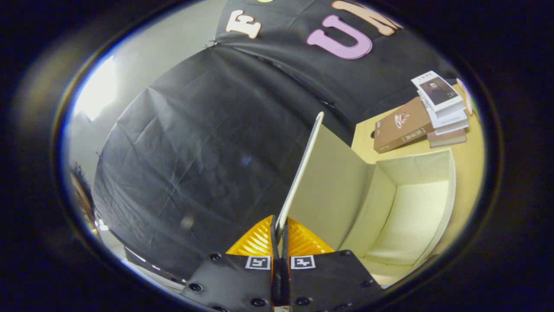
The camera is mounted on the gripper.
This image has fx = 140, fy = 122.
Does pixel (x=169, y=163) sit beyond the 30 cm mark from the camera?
Yes.
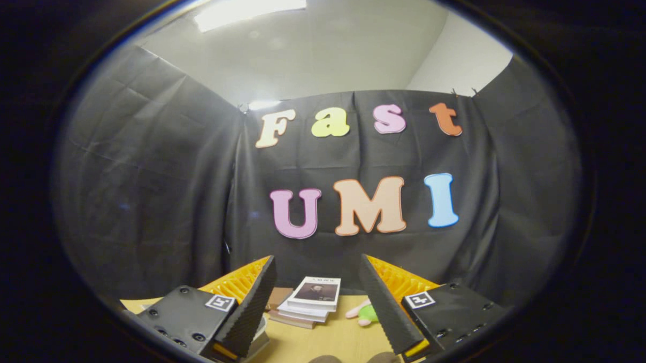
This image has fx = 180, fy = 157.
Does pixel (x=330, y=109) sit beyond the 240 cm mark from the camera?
No.
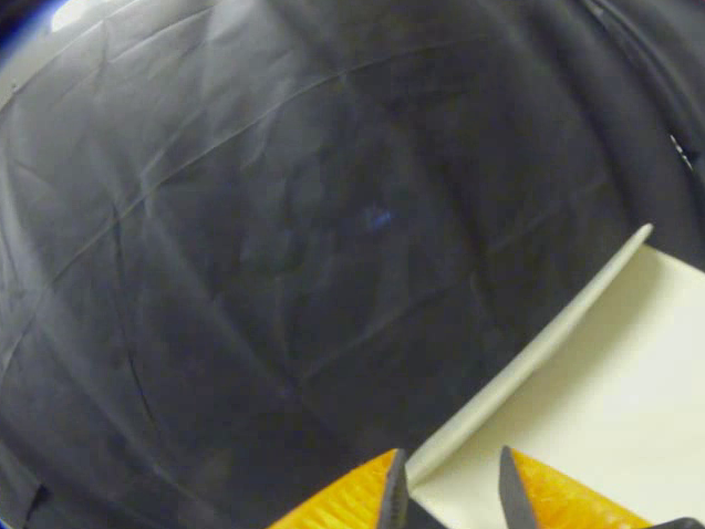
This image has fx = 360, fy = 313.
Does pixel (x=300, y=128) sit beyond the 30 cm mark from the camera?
Yes.
